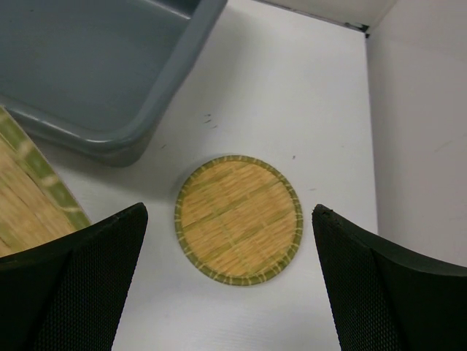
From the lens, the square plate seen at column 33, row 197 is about 159 millimetres away.
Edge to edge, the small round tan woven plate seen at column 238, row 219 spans 176 millimetres.
